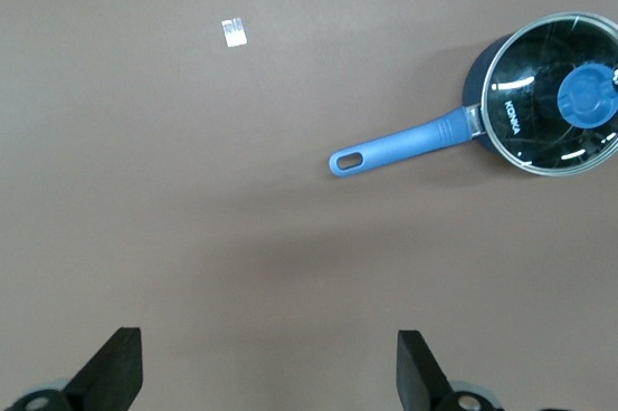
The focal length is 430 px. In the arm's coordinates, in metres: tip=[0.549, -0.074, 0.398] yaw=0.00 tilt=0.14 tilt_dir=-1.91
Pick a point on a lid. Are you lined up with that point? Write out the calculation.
Lid: at (564, 85)
Going straight down, the gripper lands at: (304, 155)
Gap right in the picture ≈ 0.256 m
Gap up in the picture ≈ 0.086 m
Picture right, in the arm's axes = (cos(yaw), sin(yaw)) = (cos(0.00), sin(0.00)) = (1.000, 0.000)
Picture up, in the arm's axes = (-sin(yaw), cos(yaw)) = (0.000, 1.000)
Move = gap right * picture right + gap up * picture up = 0.256 * (1.000, 0.000) + 0.086 * (0.000, 1.000) = (0.256, 0.086) m
Target = tip + move = (0.549, -0.074) + (0.256, 0.086) = (0.805, 0.012) m
Length of the move = sqrt(0.256^2 + 0.086^2) = 0.270 m
Lined up (within 0.02 m)? 0.270 >= 0.02, so no
